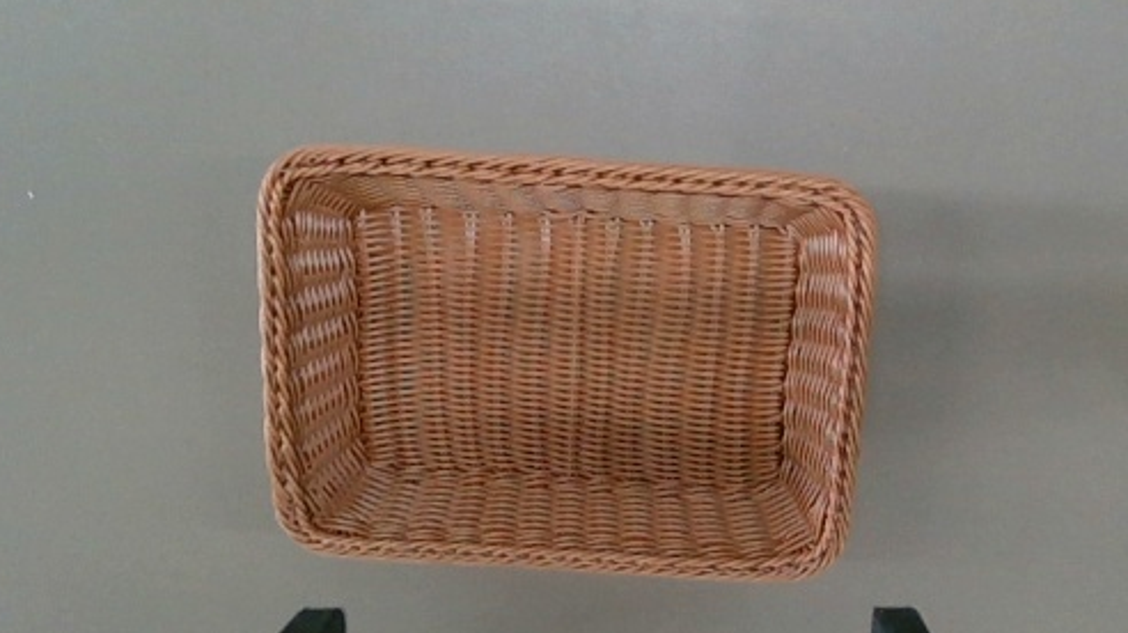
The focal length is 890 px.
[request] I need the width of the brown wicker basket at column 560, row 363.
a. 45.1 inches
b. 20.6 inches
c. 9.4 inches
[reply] c.
